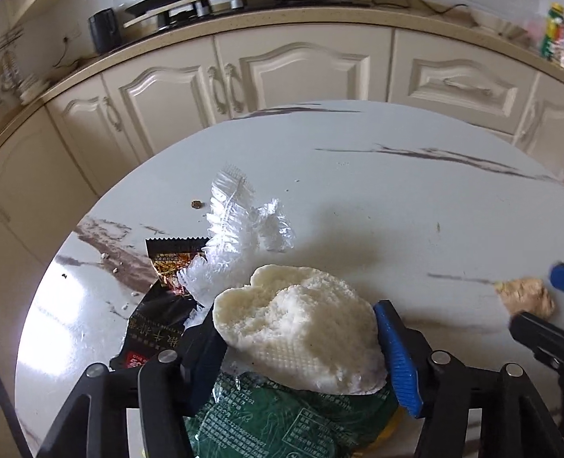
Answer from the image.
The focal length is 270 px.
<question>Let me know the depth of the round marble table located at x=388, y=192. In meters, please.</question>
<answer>0.164</answer>
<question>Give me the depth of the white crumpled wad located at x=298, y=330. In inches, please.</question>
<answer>3.2</answer>
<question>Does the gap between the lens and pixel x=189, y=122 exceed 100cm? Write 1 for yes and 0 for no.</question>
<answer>0</answer>
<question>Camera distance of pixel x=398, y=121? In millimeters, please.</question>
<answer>229</answer>
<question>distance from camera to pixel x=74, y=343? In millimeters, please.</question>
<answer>114</answer>
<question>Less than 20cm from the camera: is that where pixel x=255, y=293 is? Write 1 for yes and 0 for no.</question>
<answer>1</answer>
